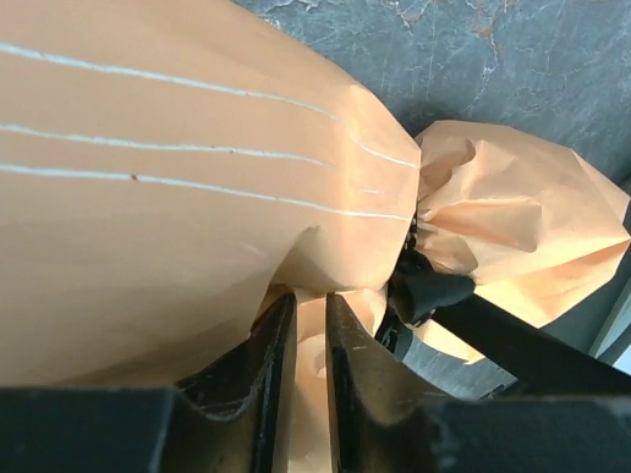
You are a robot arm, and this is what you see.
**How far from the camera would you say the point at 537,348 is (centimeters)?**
15.2 cm.

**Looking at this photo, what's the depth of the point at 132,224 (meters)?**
Looks like 0.097 m.

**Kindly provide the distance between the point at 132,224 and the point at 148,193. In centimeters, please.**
approx 0.7 cm

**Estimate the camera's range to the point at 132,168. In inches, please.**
Roughly 3.7 in from the viewpoint.

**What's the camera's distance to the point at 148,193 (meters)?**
0.097 m from the camera.

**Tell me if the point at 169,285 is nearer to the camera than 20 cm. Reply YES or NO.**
YES

